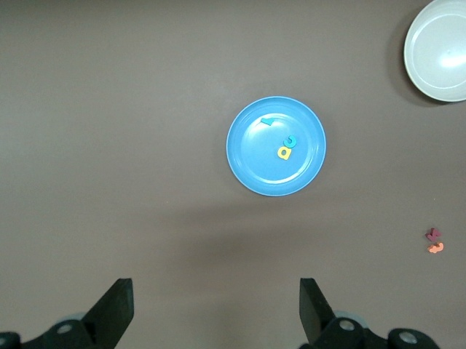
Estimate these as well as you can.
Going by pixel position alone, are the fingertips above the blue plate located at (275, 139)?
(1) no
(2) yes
(1)

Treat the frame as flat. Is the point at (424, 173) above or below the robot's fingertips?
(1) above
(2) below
(1)

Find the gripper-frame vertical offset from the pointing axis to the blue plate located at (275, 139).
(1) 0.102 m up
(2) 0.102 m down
(1)

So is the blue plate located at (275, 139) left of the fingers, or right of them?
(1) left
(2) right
(2)

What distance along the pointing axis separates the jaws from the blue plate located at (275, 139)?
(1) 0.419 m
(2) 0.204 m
(1)

